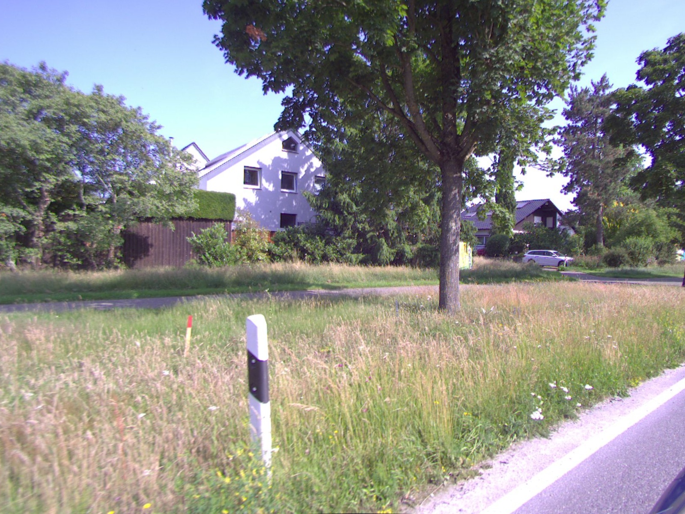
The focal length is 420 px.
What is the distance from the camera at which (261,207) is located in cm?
2783

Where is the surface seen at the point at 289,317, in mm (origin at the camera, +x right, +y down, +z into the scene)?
(-890, 973, 7202)

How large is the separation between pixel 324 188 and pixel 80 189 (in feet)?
39.5

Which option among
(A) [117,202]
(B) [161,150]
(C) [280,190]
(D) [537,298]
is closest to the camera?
(D) [537,298]

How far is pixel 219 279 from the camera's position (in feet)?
43.8

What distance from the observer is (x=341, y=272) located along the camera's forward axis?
1557 centimetres

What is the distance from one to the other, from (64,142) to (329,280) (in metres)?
9.87

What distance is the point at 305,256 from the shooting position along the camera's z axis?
21886 mm

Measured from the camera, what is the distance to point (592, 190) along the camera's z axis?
34702mm

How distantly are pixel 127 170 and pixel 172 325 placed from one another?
11.7m

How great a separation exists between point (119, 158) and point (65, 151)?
1.90 meters

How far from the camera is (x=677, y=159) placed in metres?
14.4

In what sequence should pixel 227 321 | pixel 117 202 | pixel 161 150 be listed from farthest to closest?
pixel 161 150 > pixel 117 202 > pixel 227 321

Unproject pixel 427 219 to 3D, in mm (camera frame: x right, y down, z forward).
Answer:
(2150, -909, 10618)

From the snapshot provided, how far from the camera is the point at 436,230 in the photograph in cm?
2333

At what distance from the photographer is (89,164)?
51.1 ft

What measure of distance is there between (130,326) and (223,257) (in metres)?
12.0

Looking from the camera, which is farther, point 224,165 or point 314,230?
point 224,165

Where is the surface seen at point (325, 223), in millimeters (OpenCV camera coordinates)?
(-900, -1751, 23127)

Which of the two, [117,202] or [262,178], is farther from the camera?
[262,178]

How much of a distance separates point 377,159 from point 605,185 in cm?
3440

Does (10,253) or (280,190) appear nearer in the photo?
(10,253)

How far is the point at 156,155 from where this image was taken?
17.0 m
